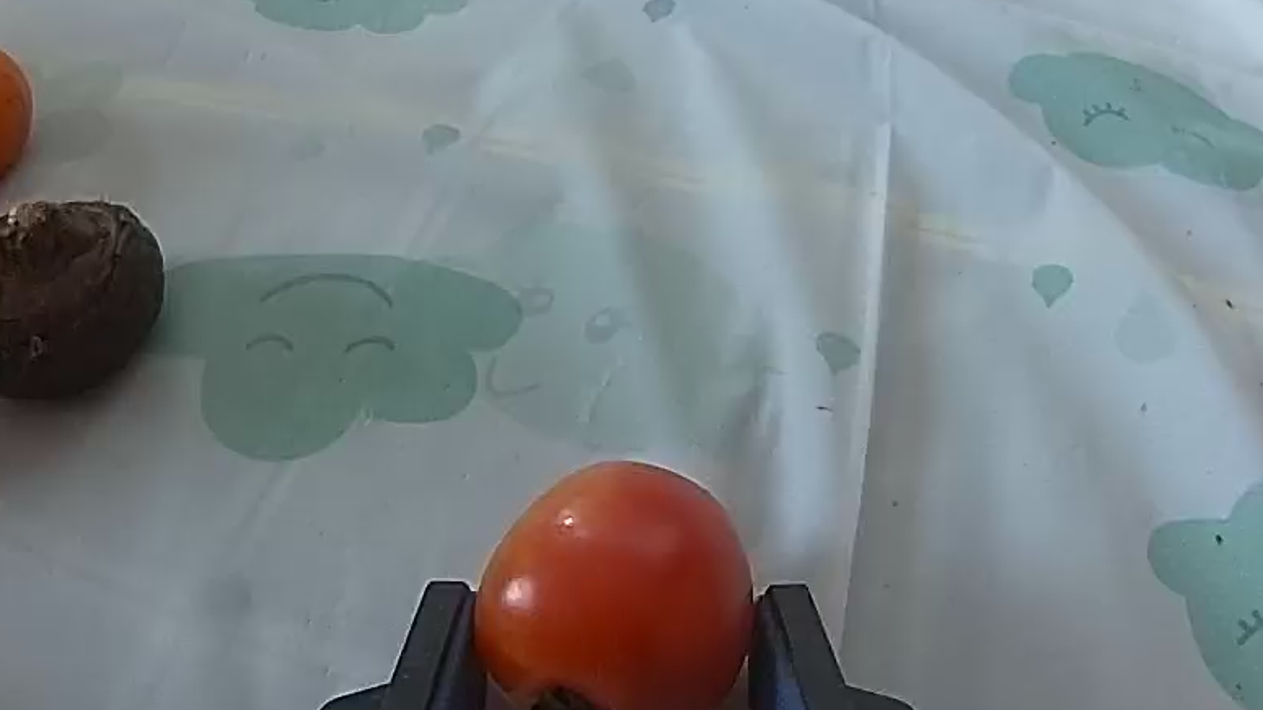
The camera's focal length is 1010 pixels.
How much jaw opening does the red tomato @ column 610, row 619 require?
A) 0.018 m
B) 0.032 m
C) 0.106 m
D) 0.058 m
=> B
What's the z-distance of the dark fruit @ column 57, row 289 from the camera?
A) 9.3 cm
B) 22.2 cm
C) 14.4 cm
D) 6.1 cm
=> C
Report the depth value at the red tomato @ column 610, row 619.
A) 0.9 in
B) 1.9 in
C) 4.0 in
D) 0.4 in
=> C
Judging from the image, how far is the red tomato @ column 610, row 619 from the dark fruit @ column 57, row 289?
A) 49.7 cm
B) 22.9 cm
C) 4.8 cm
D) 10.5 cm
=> D
